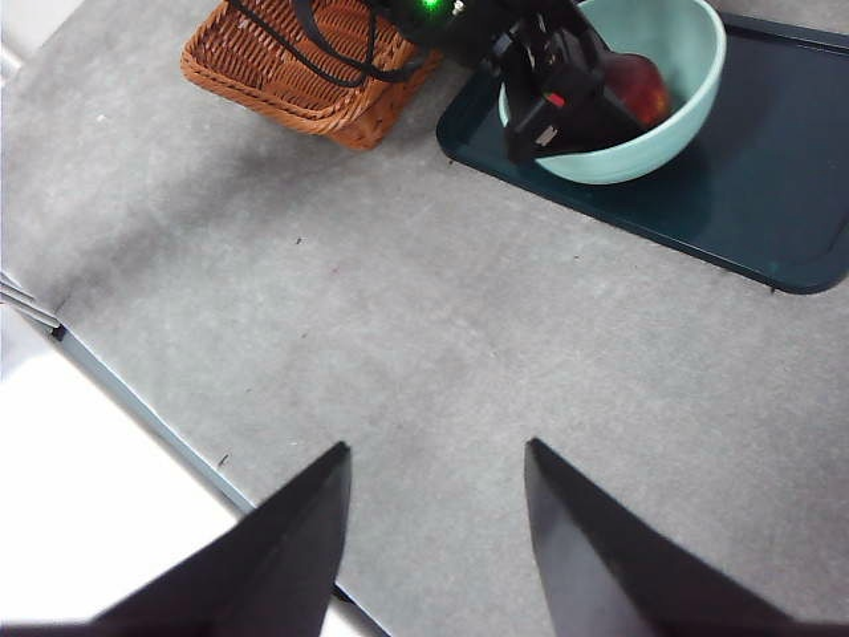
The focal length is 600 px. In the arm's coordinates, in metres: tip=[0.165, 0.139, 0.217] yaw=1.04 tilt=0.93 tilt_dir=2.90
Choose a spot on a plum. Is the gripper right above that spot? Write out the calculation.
Plum: at (641, 82)
Spot straight below the gripper: (582, 570)
Gap right in the image ≈ 0.066 m
Gap up in the image ≈ 0.225 m
Image right, in the arm's axes = (cos(yaw), sin(yaw)) = (cos(1.04), sin(1.04)) = (0.506, 0.862)
Image up, in the arm's axes = (-sin(yaw), cos(yaw)) = (-0.862, 0.506)
Move = gap right × image right + gap up × image up = 0.066 × (0.506, 0.862) + 0.225 × (-0.862, 0.506) = (-0.161, 0.171) m
Goal = tip + move = (0.165, 0.139) + (-0.161, 0.171) = (0.004, 0.310) m
Length of the move = √((-0.161)² + 0.171²) = 0.235 m
Lined up (within 0.02 m)? 0.235 ≥ 0.02, so no
